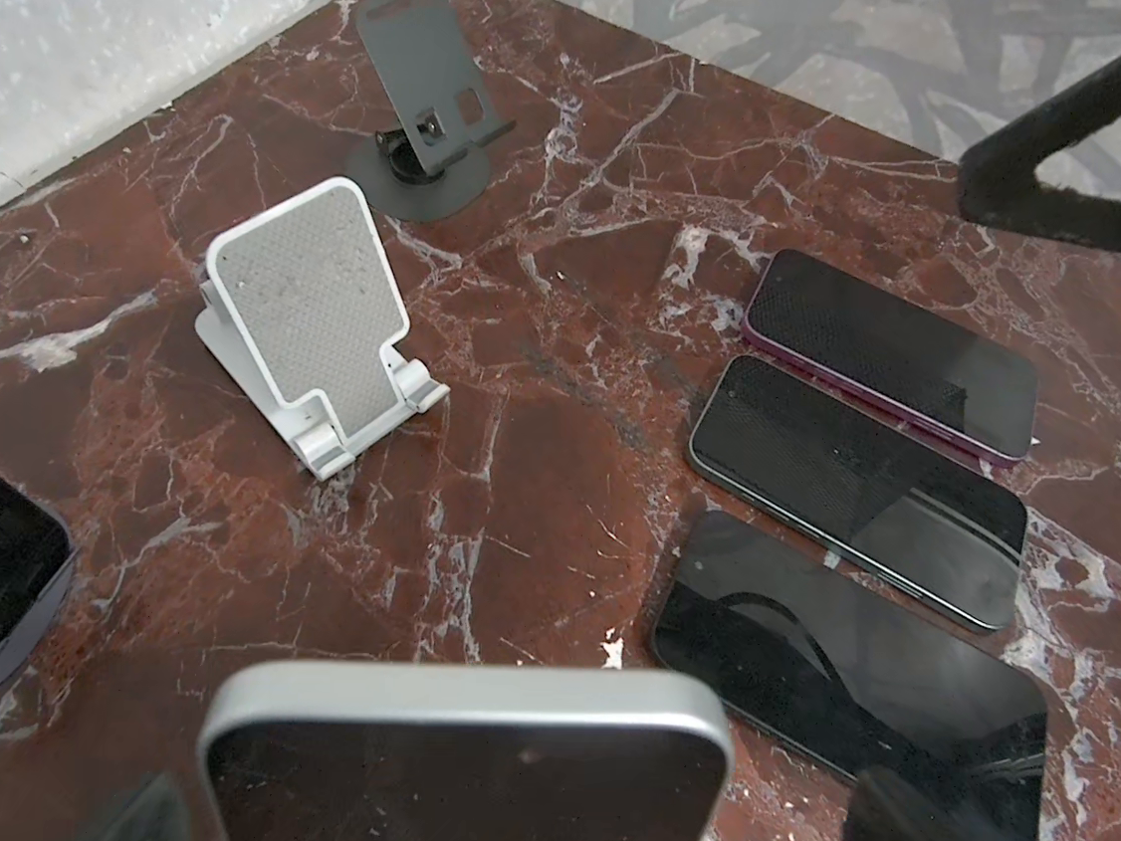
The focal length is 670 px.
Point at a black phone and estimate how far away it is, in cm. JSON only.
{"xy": [855, 681], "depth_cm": 25.9}
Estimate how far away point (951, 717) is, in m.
0.256
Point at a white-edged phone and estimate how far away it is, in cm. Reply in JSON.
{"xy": [464, 817], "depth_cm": 9.5}
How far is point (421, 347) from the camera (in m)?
0.340
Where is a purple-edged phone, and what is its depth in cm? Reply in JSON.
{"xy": [882, 348], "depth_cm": 35.0}
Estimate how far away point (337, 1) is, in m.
0.503
